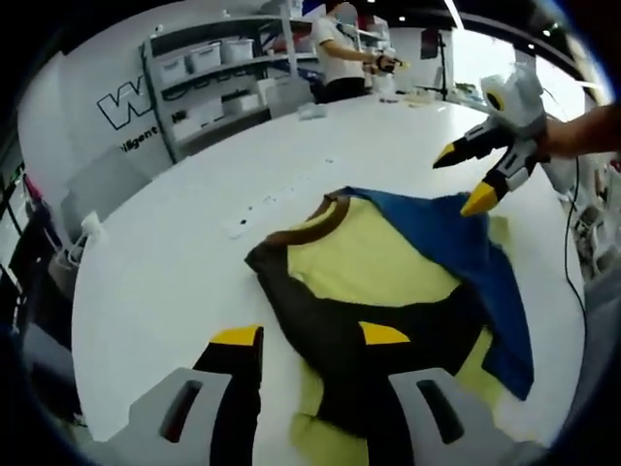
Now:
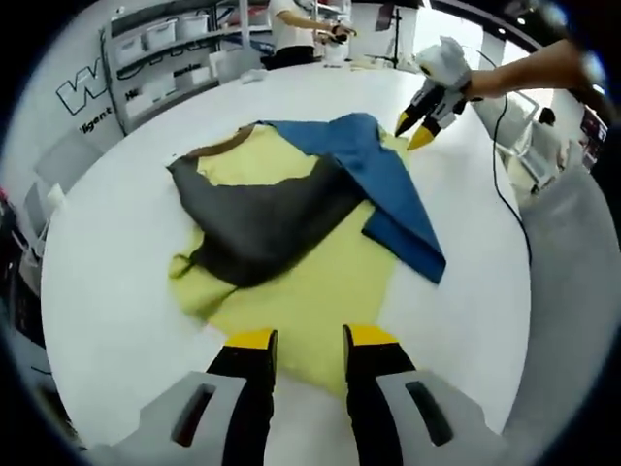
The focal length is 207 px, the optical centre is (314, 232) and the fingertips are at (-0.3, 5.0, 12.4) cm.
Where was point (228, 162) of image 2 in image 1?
[329, 259]
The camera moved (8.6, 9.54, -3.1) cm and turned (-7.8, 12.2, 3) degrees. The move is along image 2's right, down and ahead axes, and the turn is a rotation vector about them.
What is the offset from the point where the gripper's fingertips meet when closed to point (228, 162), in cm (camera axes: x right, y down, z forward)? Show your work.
In image 1: (329, 259)
Lens distortion: too large to triangulate
Depth by eye: about 25.8 cm
Right of the camera: about -11.9 cm
Down from the camera: about -9.7 cm
From the fingertips = (right, down, depth) - fingertips = (-11.9, -9.7, 25.8) - (-0.3, 5.0, 12.4) = (-11.6, -14.7, 13.4) cm
Between the fingers? no
